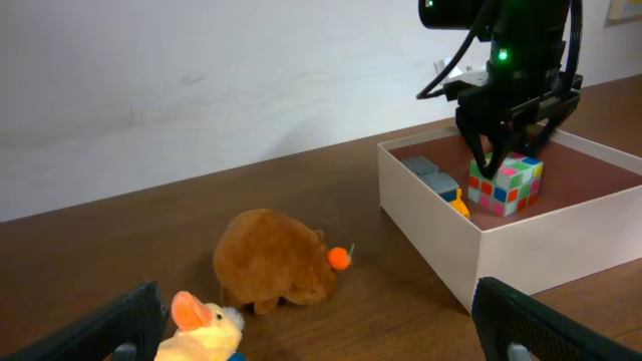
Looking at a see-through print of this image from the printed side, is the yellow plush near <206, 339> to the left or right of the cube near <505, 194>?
Left
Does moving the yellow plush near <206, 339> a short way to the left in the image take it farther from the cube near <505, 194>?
Yes
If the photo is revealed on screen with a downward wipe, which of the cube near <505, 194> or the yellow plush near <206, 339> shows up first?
The cube
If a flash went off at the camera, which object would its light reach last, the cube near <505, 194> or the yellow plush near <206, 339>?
The cube
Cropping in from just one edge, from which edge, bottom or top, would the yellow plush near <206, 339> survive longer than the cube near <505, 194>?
Top
